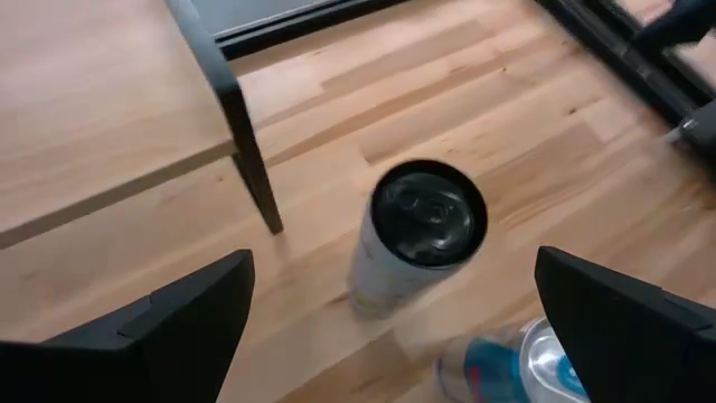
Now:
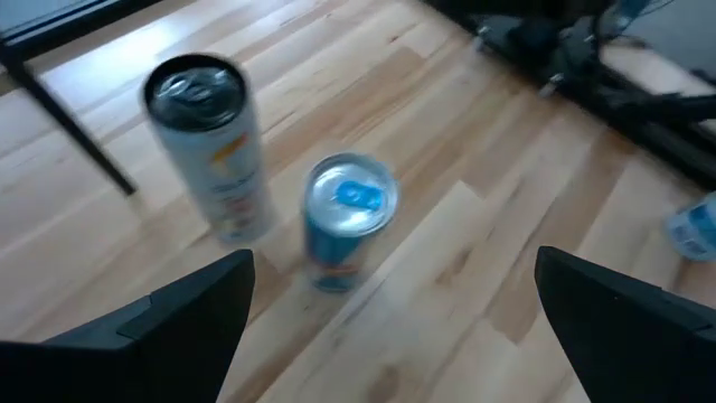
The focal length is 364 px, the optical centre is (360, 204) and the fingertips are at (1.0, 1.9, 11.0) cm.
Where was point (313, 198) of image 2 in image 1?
[527, 368]
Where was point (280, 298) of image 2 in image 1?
[406, 393]
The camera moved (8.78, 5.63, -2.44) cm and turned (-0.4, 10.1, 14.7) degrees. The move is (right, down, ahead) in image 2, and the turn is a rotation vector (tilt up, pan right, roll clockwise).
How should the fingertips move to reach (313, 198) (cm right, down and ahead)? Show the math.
Same point in image 1: (527, 368)
Lens distortion: small
Without the rotation = (527, 368) rotated by (0.4, -10.1, -14.7) degrees = (487, 317)
Disparity in x = 487 − 313 = 174 px
Pixels from centre = 487 − 360 = 127 px
Depth = (focal length × move right − pixels from centre × move ahead) / disparity = (364 × 8.78 − 127 × (-2.44)) / 174 = (3195.92 − (-309.88)) / 174 = 3505.8 / 174 = 20.1 cm
Right of the camera = (x − centre x) × depth / focal length = (313 − 360) × 20.1 / 364 = -2.6 cm
Down from the camera = (y − centre y) × depth / focal length = (198 − 204) × 20.1 / 364 = -0.3 cm
Offset = (right, down, depth) − fingertips = (-2.6, -0.3, 20.1) − (1.0, 1.9, 11.0) = (-3.6, -2.2, 9.1) cm
Between the fingers? no
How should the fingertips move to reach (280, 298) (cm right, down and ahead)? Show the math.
Same point in image 1: (406, 393)
Lens distortion: small
Without the rotation = (406, 393) rotated by (0.4, -10.1, -14.7) degrees = (387, 377)
Disparity in x = 387 − 280 = 107 px
Pixels from centre = 387 − 360 = 27 px
Depth = (focal length × move right − pixels from centre × move ahead) / disparity = (364 × 8.78 − 27 × (-2.44)) / 107 = (3195.92 − (-65.88)) / 107 = 3261.8 / 107 = 30.5 cm
Right of the camera = (x − centre x) × depth / focal length = (280 − 360) × 30.5 / 364 = -6.7 cm
Down from the camera = (y − centre y) × depth / focal length = (298 − 204) × 30.5 / 364 = 7.9 cm
Offset = (right, down, depth) − fingertips = (-6.7, 7.9, 30.5) − (1.0, 1.9, 11.0) = (-7.7, 6.0, 19.5) cm
Between the fingers? no
